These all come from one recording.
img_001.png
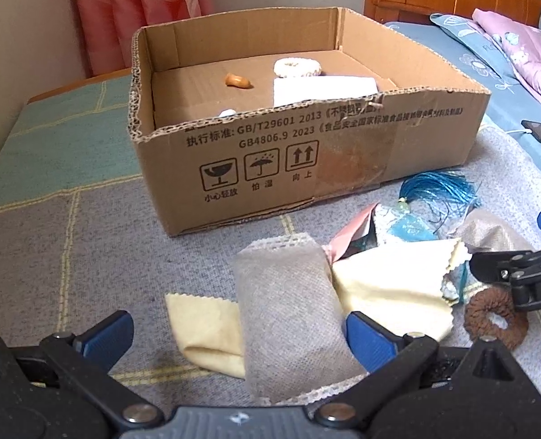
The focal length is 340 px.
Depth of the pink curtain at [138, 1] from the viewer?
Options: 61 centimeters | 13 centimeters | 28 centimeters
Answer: 61 centimeters
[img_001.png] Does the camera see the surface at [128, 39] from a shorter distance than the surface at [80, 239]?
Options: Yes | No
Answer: No
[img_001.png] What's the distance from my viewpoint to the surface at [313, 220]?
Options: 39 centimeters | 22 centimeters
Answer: 22 centimeters
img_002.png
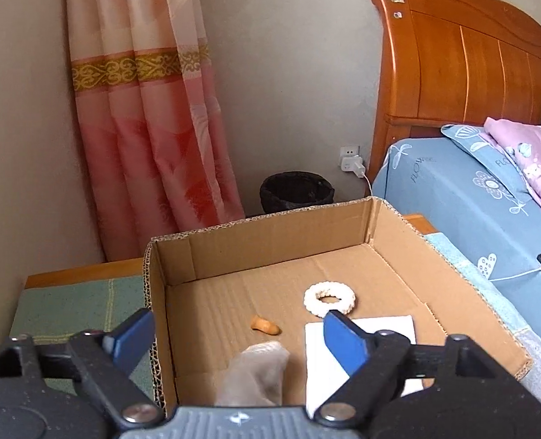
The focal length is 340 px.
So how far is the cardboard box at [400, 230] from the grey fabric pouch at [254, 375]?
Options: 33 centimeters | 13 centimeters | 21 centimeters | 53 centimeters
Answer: 21 centimeters
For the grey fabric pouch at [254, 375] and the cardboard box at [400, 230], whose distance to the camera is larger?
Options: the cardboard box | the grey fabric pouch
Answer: the cardboard box
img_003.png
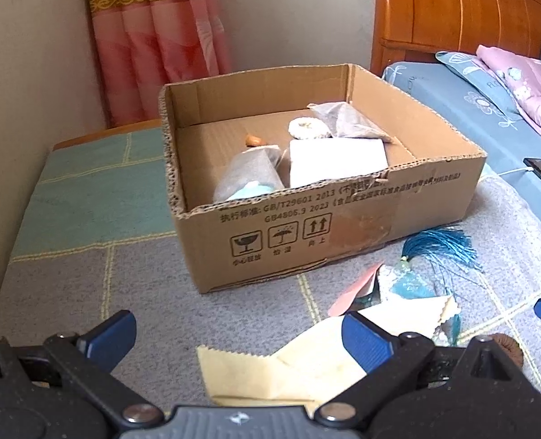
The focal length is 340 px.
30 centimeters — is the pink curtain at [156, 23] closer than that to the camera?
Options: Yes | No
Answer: No
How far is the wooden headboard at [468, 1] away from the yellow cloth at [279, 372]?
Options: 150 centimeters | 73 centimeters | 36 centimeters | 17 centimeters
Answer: 150 centimeters
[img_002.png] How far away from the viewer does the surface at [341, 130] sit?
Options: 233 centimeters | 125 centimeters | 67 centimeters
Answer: 125 centimeters
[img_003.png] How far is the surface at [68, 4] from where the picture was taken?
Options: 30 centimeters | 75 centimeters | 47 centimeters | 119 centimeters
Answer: 47 centimeters
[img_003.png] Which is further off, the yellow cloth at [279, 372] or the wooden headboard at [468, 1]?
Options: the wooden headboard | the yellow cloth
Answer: the wooden headboard
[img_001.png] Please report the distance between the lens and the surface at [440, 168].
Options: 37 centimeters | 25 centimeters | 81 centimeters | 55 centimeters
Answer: 25 centimeters
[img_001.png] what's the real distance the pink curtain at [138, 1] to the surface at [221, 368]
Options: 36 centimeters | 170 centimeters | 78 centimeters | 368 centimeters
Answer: 78 centimeters
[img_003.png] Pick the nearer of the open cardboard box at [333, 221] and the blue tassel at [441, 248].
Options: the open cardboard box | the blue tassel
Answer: the open cardboard box
